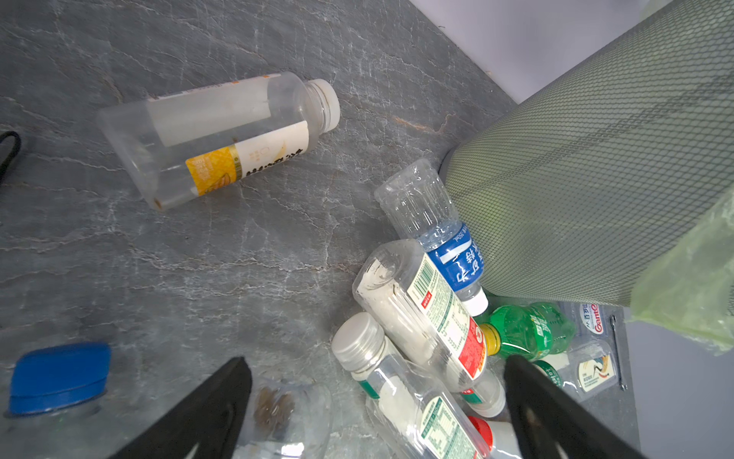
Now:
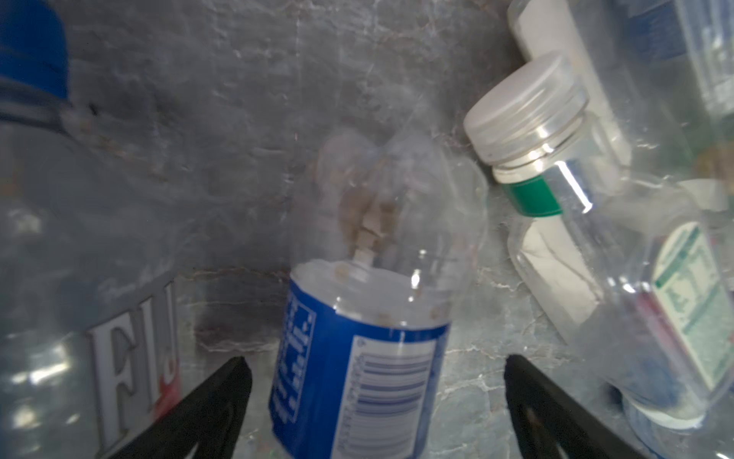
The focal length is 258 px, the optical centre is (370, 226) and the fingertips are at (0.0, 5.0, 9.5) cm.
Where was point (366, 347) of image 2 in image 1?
out of view
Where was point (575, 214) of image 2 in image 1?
[389, 396]
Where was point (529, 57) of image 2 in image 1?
[365, 305]
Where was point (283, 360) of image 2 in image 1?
out of view
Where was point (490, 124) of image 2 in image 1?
[344, 353]
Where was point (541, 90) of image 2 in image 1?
[364, 336]
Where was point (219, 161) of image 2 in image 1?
[177, 388]
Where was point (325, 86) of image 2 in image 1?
[252, 328]
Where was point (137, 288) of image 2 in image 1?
out of view
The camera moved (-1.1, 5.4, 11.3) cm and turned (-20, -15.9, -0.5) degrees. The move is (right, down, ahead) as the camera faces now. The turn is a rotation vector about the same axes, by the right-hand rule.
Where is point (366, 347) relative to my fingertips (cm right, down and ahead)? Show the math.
Match in image 1: out of view, so can't triangulate
Depth: about 6.8 cm
Right of the camera: about -0.1 cm
Down from the camera: about 3.0 cm
Offset = (right, down, depth) - fingertips = (-0.1, 3.0, 6.8) - (0.0, 5.0, 9.5) = (-0.1, -2.0, -2.7) cm
Between the fingers? no
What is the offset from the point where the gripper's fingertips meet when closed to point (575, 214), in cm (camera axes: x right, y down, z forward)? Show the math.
Match in image 1: (389, 396)
Lens distortion: small
Corrected for the turn = (389, 396) rotated by (20, 15.9, 0.5) degrees = (456, 293)
Parallax in x = 456 - 575 = -119 px
Pixels from centre = 456 - 370 = 86 px
Depth = (focal length * move right - pixels from centre * move ahead) / parallax = (258 * (-1.1) - 86 * 11.3) / (-119) = (-283.8 - 971.8) / (-119) = -1255.6 / (-119) = 10.6 cm
Right of the camera = (x - centre x) * depth / focal length = (575 - 370) * 10.6 / 258 = 8.4 cm
Down from the camera = (y - centre y) * depth / focal length = (214 - 226) * 10.6 / 258 = -0.5 cm
Offset = (right, down, depth) - fingertips = (8.4, -0.5, 10.6) - (0.0, 5.0, 9.5) = (8.4, -5.5, 1.1) cm
Between the fingers? no
